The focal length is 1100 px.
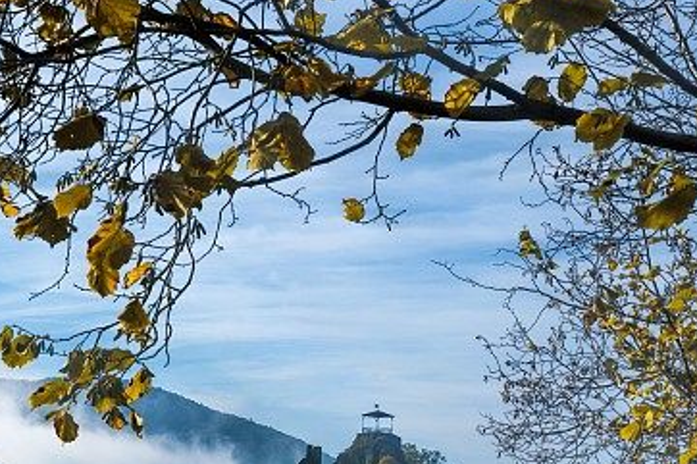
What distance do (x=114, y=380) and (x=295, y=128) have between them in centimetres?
97

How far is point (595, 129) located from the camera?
2516 mm

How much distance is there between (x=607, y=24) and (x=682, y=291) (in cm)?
87

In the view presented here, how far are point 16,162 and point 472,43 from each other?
1431mm

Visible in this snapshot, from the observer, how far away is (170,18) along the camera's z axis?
2561mm

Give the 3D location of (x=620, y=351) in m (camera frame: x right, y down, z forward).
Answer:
(1.52, 0.67, 6.02)

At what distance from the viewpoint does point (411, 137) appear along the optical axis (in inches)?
118

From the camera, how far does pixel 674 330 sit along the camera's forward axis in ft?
17.7

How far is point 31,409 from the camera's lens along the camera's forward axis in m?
2.89

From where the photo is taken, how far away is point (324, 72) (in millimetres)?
2619

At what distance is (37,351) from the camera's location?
302cm

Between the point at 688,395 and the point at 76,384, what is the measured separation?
346 cm

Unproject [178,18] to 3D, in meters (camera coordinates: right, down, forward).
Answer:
(-0.39, -0.49, 2.57)

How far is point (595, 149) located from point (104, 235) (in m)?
1.16

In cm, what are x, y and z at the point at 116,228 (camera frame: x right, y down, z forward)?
(-48, -1, 234)

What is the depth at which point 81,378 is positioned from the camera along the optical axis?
2947 millimetres

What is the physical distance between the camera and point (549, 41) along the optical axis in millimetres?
2321

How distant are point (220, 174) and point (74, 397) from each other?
0.84 m
